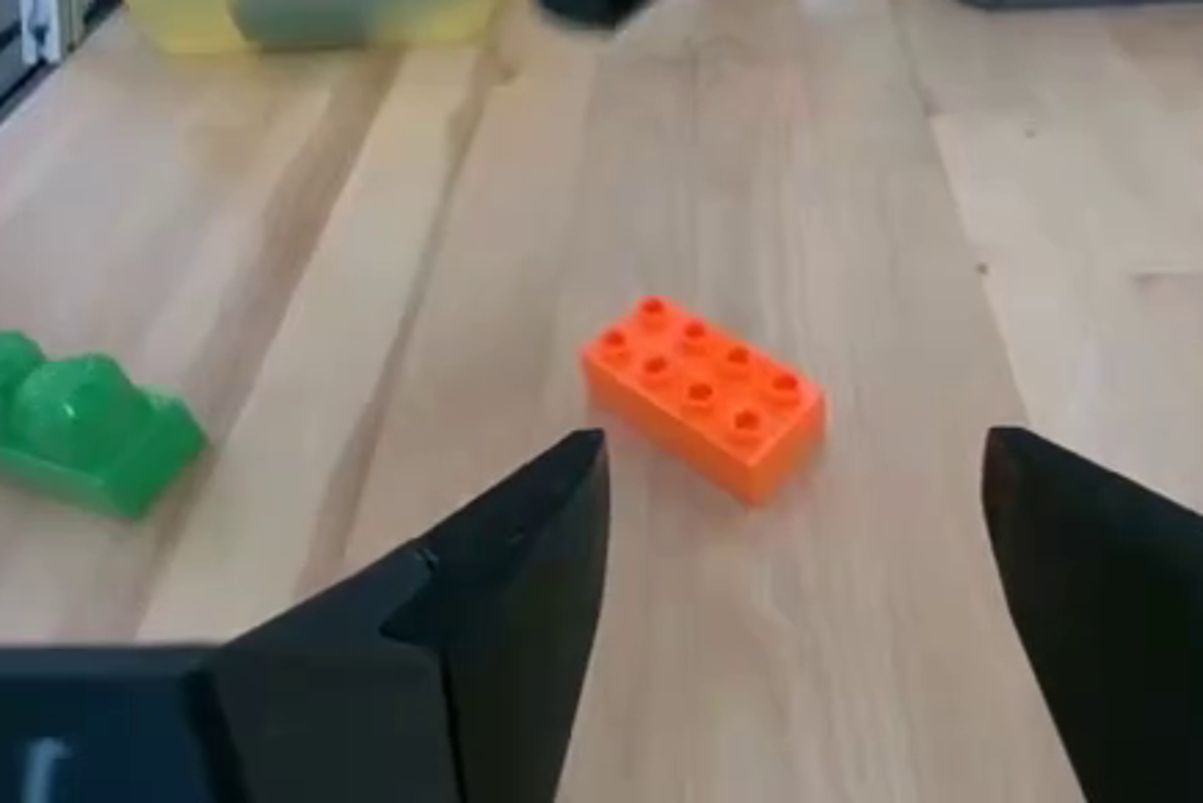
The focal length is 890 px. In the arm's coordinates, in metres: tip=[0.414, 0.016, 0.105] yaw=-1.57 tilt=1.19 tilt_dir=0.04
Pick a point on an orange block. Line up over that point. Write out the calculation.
Orange block: pixel (704, 395)
Going straight down, the gripper lands at: (801, 796)
Error right in the image ≈ -0.019 m
Error up in the image ≈ 0.091 m
Image right, in the arm's axes = (cos(yaw), sin(yaw)) = (cos(-1.57), sin(-1.57)) = (0.001, -1.000)
Image up, in the arm's axes = (-sin(yaw), cos(yaw)) = (1.000, 0.001)
Move = error right * image right + error up * image up = -0.019 * (0.001, -1.000) + 0.091 * (1.000, 0.001) = (0.091, 0.019) m
Goal = tip + move = (0.414, 0.016) + (0.091, 0.019) = (0.505, 0.035) m
Distance to move = sqrt(0.091^2 + 0.019^2) = 0.093 m
Already lined up (within 0.02 m)? 0.093 >= 0.02, so no
